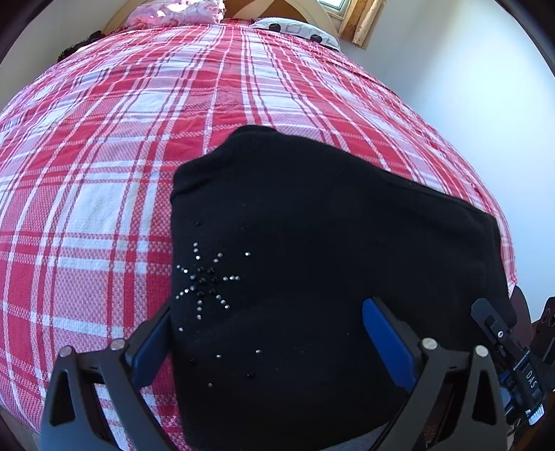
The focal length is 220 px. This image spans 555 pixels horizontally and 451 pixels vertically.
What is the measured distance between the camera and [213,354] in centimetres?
8.2

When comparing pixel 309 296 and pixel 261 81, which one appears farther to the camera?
pixel 261 81

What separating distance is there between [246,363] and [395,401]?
9.2 cm

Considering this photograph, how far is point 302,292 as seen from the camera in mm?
103

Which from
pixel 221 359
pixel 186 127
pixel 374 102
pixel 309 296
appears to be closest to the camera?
pixel 221 359

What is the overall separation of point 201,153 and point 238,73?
24.1 centimetres

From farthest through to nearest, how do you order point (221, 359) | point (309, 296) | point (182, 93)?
point (182, 93)
point (309, 296)
point (221, 359)

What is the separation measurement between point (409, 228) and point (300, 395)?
125 mm

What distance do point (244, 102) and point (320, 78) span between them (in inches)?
11.86

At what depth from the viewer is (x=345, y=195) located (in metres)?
0.13

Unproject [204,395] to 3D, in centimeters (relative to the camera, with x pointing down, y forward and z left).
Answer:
(7.7, 7.2, 3.3)

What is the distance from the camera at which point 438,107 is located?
4.009 feet

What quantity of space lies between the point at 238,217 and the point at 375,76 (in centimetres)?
229.5

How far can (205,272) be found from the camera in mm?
99

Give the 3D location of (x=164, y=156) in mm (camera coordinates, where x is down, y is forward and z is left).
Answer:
(-57, 153, 91)

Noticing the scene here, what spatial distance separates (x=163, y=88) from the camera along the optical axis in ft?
0.72

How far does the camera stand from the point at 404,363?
5.9 cm

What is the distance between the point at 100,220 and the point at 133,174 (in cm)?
4.5

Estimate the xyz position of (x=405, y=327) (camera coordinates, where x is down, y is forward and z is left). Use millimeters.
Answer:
(43, 74, -56)

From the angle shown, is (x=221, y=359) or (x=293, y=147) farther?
(x=293, y=147)

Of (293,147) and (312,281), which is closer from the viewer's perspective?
(312,281)

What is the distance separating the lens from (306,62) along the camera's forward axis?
0.49 meters

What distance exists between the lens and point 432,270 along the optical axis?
0.397ft
